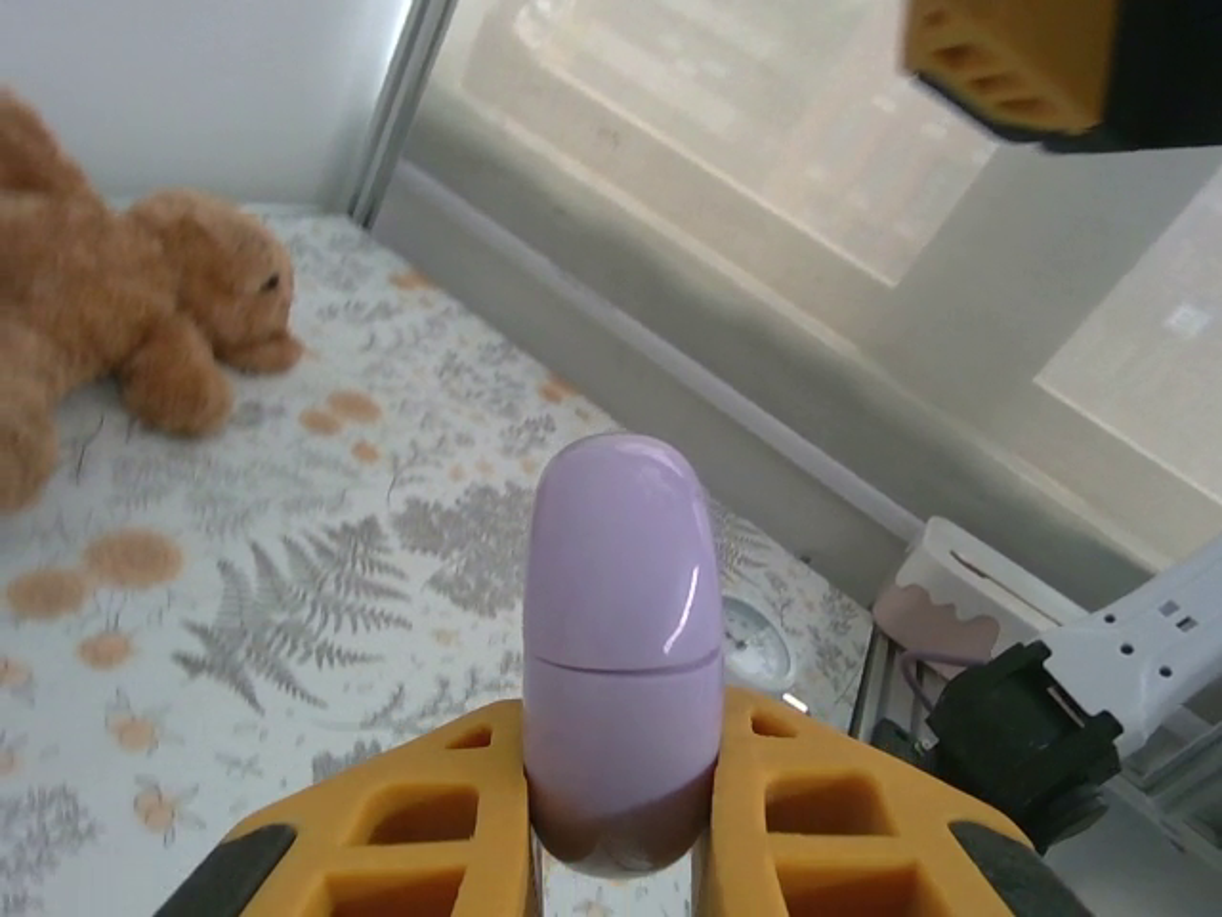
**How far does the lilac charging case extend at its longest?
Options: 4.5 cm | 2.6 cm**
4.5 cm

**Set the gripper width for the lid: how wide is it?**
1.9 cm

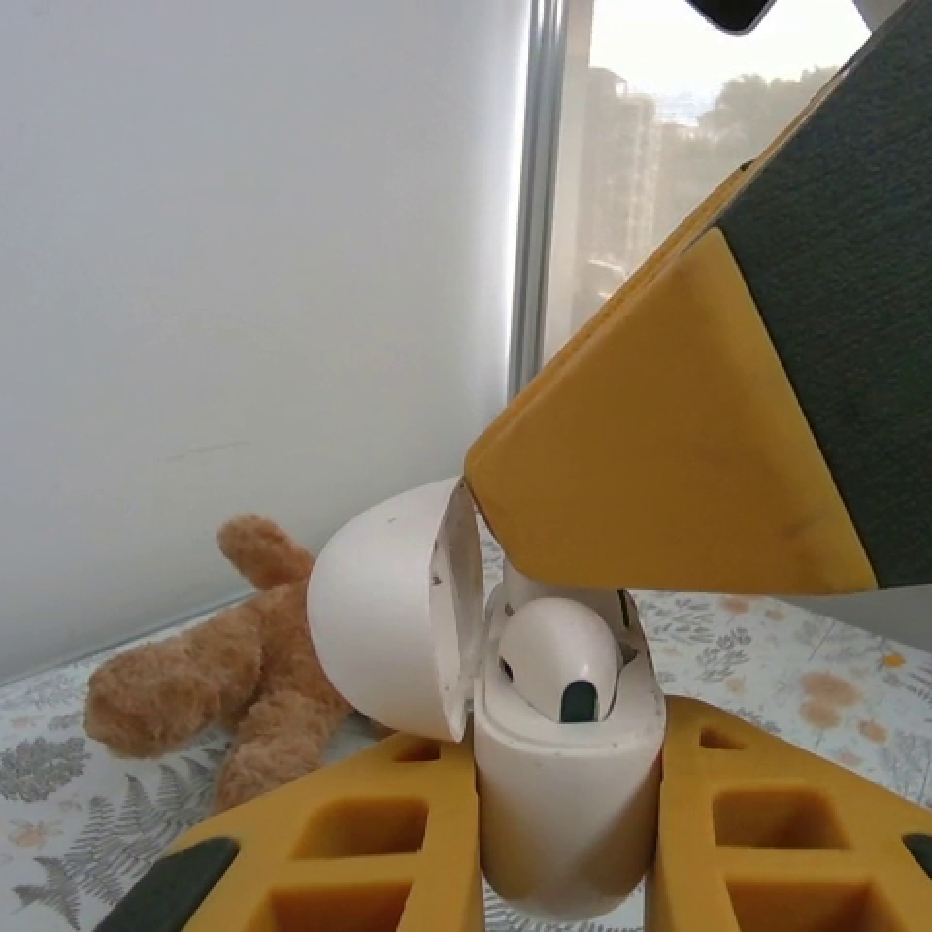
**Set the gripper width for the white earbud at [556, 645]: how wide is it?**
1.3 cm

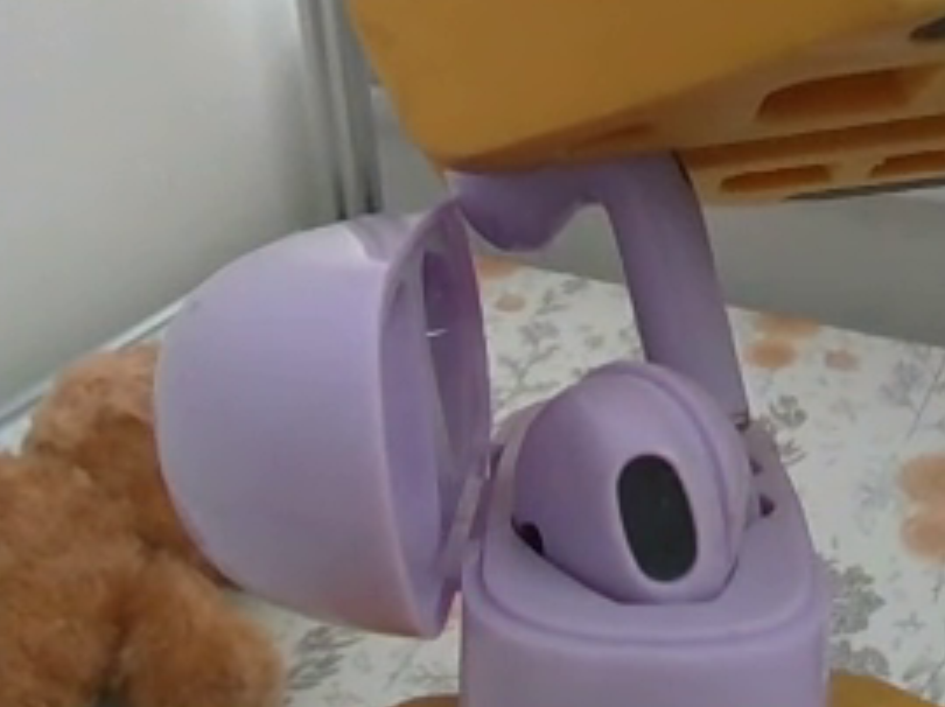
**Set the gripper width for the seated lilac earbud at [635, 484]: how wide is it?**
1.3 cm

